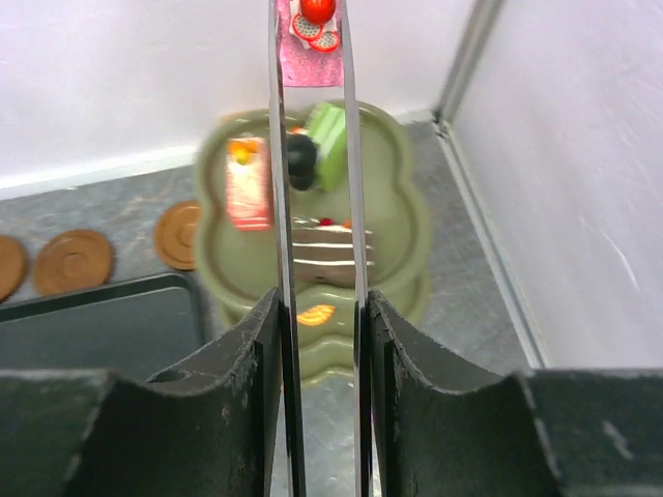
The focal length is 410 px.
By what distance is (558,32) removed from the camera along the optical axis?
41.7cm

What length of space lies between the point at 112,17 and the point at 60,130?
202 mm

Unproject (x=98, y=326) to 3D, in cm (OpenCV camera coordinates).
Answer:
(-31.0, 10.3, 54.1)

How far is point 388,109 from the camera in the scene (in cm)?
68.2

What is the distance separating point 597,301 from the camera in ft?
1.47

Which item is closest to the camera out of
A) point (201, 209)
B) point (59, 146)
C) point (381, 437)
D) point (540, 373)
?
point (540, 373)

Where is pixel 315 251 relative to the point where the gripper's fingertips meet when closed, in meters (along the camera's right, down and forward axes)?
(-0.008, -0.017, 0.137)

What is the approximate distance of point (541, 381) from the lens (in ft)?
0.11

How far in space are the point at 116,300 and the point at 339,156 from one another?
41.0 cm

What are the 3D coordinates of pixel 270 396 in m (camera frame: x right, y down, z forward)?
(-0.015, 0.037, 0.102)

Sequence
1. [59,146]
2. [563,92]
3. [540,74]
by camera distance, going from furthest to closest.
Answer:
[59,146], [540,74], [563,92]

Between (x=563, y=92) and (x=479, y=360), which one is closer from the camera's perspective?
(x=563, y=92)

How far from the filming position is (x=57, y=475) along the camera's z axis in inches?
1.16

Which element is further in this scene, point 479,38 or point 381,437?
point 479,38

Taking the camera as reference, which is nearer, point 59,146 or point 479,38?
point 479,38

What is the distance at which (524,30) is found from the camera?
0.47 meters

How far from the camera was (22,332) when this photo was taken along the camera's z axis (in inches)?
21.17

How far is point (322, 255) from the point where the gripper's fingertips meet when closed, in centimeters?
13.7

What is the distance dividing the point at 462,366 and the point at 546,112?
0.48m

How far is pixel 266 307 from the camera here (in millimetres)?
123

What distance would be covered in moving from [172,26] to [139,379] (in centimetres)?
43.3

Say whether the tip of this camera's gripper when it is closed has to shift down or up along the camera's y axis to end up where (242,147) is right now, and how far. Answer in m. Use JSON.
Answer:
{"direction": "up", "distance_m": 0.092}

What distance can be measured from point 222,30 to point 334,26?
40.9cm

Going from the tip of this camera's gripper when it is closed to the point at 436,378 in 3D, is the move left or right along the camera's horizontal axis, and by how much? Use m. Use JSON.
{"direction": "right", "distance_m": 0.021}

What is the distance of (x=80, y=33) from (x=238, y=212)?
1.125 feet

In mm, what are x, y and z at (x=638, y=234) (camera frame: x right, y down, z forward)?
(290, -15, 377)

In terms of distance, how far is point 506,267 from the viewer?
1.940 feet
